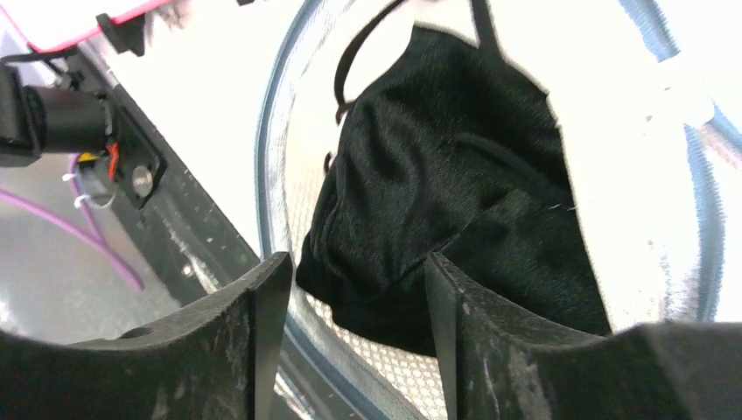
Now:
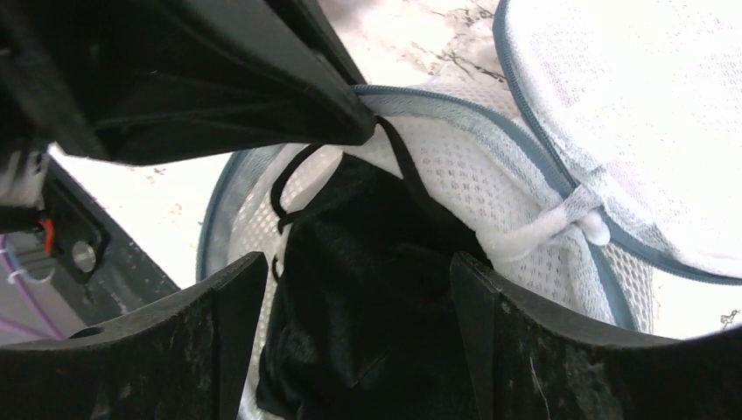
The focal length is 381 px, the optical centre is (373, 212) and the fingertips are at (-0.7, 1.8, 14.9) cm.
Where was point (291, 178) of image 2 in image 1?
[357, 54]
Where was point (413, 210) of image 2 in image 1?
[482, 91]
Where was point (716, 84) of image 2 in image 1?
out of view
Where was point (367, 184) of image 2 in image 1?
[436, 59]
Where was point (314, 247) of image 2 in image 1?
[371, 131]
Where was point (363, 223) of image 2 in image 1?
[427, 105]
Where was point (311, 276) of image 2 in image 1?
[364, 162]
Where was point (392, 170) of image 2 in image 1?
[468, 37]
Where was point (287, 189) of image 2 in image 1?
[351, 68]
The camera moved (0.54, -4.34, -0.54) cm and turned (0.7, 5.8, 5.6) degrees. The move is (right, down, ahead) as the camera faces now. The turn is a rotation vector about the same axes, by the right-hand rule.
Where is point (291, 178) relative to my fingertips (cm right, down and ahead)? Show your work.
Match in image 1: (357, 54)
Lens distortion: small
Without the rotation = (357, 54) rotated by (-0.7, -5.8, -5.6) degrees = (303, 62)
Parallax in y = 62 - 178 = -116 px
Pixels from centre = 62 - 212 = -150 px
Depth = (focal length * move down - pixels from centre * move ahead) / parallax = (381 * (-4.34) - (-150) * (-0.54)) / (-116) = (-1653.54 - 81) / (-116) = -1734.54 / (-116) = 15.0 cm
Right of the camera = (x - centre x) * depth / focal length = (291 - 373) * 15.0 / 381 = -3.2 cm
Down from the camera = (y - centre y) * depth / focal length = (178 - 212) * 15.0 / 381 = -1.3 cm
From the fingertips = (right, down, depth) - fingertips = (-3.2, -1.3, 15.0) - (-0.7, 1.8, 14.9) = (-2.5, -3.1, 0.1) cm
Between the fingers? no
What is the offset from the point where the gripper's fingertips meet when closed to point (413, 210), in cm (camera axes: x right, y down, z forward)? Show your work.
Match in image 1: (482, 91)
Lens distortion: small
Without the rotation = (482, 91) rotated by (-0.7, -5.8, -5.6) degrees = (429, 91)
Parallax in y = 91 - 210 = -119 px
Pixels from centre = 91 - 212 = -121 px
Depth = (focal length * move down - pixels from centre * move ahead) / parallax = (381 * (-4.34) - (-121) * (-0.54)) / (-119) = (-1653.54 - 65.34) / (-119) = -1718.88 / (-119) = 14.4 cm
Right of the camera = (x - centre x) * depth / focal length = (413 - 373) * 14.4 / 381 = 1.5 cm
Down from the camera = (y - centre y) * depth / focal length = (210 - 212) * 14.4 / 381 = -0.1 cm
From the fingertips = (right, down, depth) - fingertips = (1.5, -0.1, 14.4) - (-0.7, 1.8, 14.9) = (2.2, -1.9, -0.5) cm
Between the fingers? maybe
